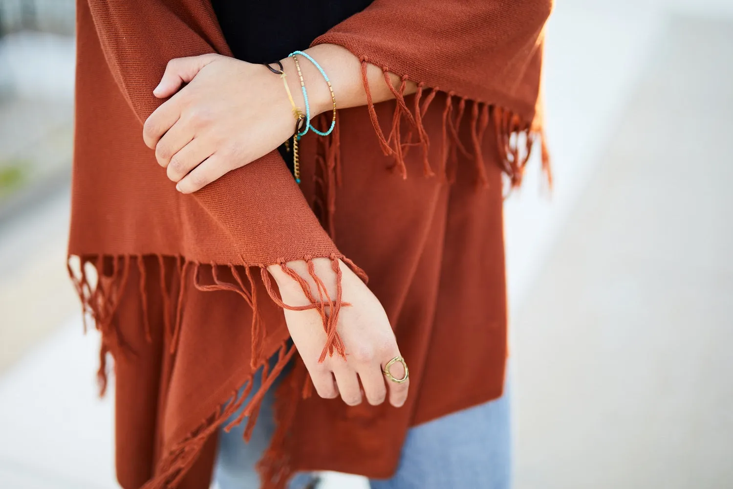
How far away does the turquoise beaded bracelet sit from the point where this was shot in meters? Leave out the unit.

0.821

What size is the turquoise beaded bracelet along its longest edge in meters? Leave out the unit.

0.085

